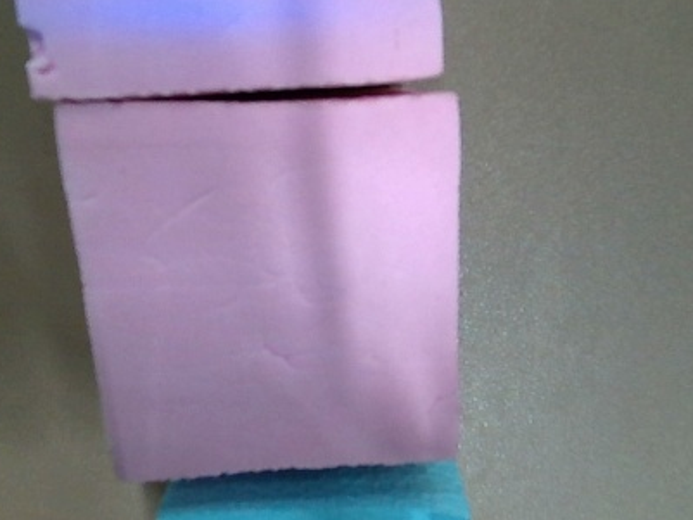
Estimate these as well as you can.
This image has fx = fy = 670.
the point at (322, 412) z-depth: 4.3 in
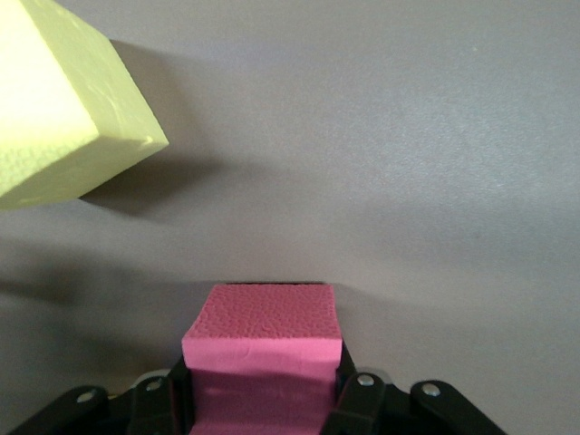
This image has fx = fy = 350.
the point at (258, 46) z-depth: 6.7 in
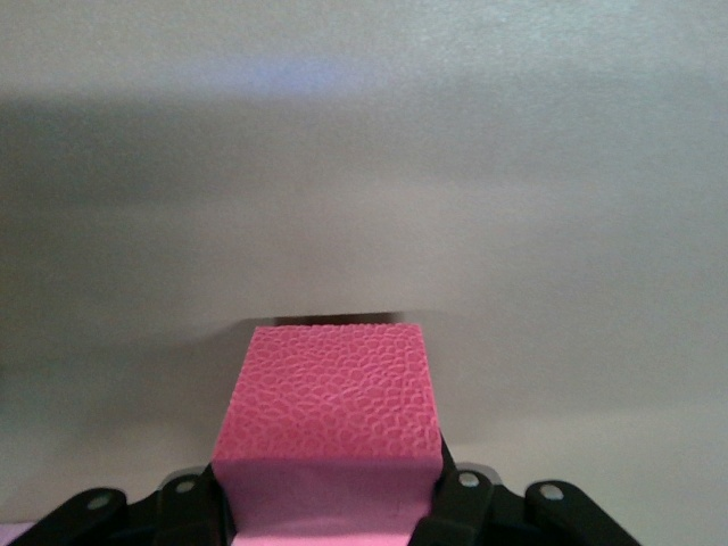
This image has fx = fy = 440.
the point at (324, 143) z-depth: 5.8 in
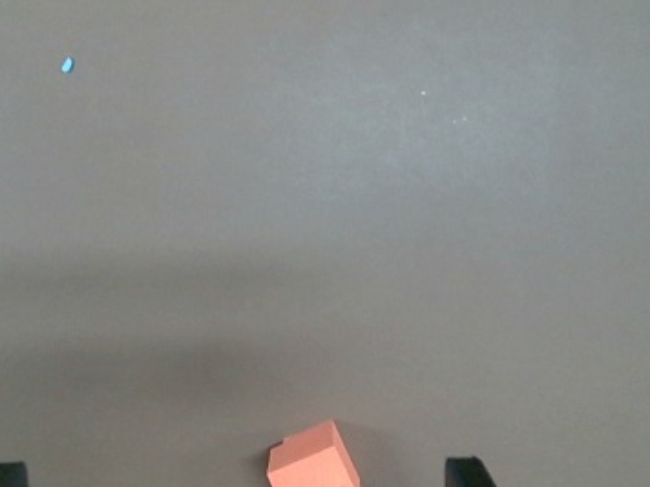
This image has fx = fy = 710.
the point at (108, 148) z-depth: 23.5 in
